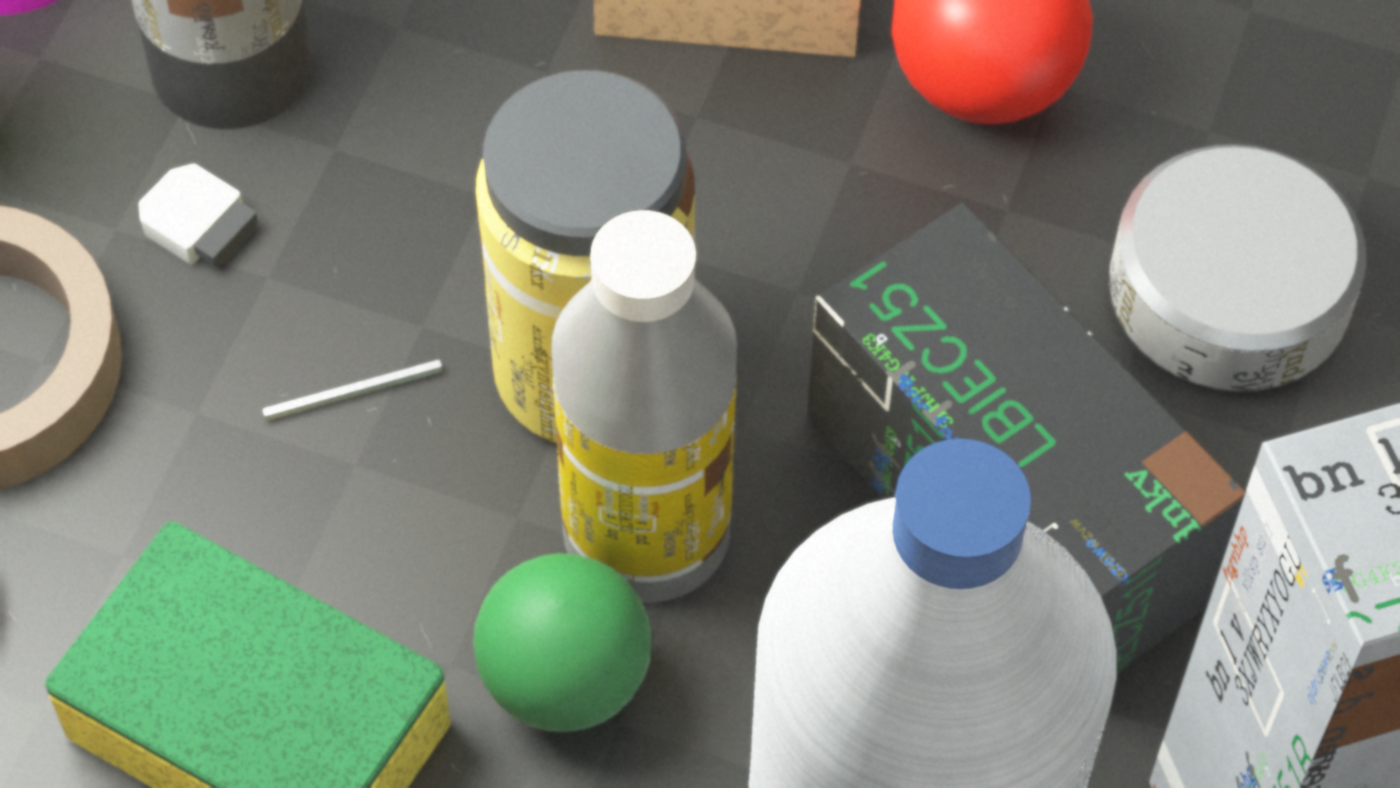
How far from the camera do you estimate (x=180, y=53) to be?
42.44 inches

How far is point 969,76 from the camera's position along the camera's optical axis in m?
1.074

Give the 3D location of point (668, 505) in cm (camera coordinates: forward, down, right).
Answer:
(96.1, 3.5, -1.0)

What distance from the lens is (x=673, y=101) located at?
1.122m

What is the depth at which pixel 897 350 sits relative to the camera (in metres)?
0.978

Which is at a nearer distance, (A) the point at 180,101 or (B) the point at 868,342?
(B) the point at 868,342

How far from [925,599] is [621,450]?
0.818 feet

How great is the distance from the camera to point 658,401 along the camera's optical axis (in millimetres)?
912

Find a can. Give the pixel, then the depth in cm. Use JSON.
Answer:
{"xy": [1237, 267], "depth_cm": 104.5}

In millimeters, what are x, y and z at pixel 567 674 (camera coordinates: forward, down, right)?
(950, 87, -41)

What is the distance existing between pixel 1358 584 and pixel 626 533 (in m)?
0.277

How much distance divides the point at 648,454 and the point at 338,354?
17.6 centimetres

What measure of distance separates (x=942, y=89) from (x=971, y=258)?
10.9 cm

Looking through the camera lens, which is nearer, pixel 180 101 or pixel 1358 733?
pixel 1358 733

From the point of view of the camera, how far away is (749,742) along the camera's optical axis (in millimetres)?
991

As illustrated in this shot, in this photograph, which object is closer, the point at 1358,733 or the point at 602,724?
the point at 1358,733

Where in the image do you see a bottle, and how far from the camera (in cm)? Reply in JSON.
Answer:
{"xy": [646, 411], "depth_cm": 91.4}

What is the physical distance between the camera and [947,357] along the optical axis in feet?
3.206

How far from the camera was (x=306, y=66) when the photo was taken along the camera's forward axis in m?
1.118
